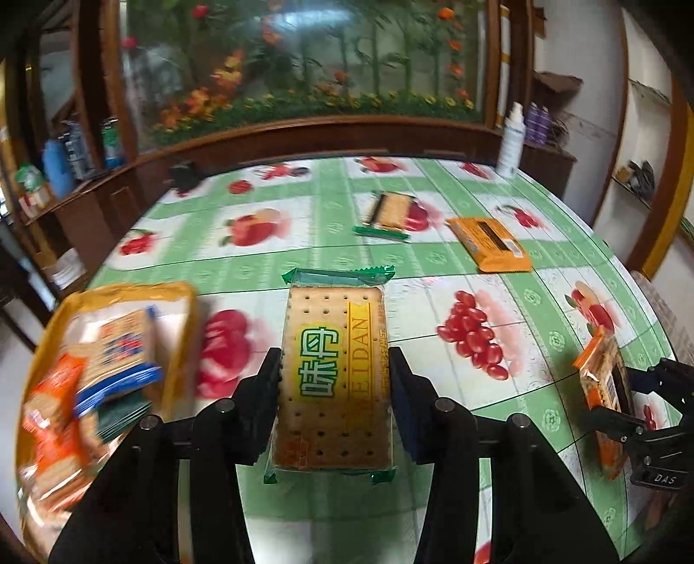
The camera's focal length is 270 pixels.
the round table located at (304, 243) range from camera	297 millimeters
